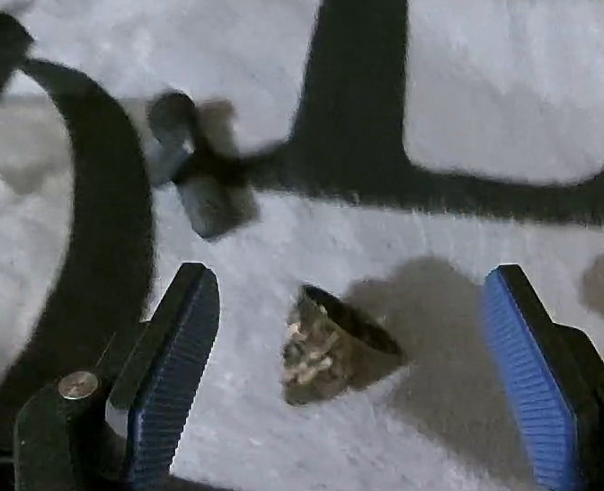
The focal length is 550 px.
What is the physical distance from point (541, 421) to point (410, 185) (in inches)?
4.71

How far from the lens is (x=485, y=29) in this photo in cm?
21.4

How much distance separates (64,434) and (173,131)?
140mm

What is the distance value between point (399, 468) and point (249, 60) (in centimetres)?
16.8

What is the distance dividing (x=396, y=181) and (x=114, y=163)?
4.27 inches

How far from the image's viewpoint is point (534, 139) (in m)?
0.19

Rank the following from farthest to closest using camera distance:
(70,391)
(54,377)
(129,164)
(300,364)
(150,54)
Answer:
1. (150,54)
2. (129,164)
3. (54,377)
4. (300,364)
5. (70,391)

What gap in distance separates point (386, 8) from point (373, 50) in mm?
26

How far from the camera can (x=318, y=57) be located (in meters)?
0.22

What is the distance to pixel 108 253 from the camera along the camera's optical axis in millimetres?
190

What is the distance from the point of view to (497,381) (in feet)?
0.51

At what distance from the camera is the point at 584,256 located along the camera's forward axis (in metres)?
0.17

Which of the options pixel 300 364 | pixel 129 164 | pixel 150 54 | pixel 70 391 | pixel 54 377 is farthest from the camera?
pixel 150 54

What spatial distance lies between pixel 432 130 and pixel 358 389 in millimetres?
100

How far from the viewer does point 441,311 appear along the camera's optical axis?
168 millimetres

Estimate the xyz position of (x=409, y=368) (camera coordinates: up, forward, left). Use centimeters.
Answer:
(-3.7, 16.1, -3.1)

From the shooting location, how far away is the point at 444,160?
0.634 ft

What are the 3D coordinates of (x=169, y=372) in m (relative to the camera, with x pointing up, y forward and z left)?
(-0.022, 0.090, 0.022)

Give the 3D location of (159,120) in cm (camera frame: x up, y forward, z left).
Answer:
(4.5, 19.9, 5.4)

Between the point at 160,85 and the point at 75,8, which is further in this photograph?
the point at 75,8

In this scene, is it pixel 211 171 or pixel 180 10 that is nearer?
pixel 211 171

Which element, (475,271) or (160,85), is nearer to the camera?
(475,271)

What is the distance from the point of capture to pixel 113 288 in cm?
18.3
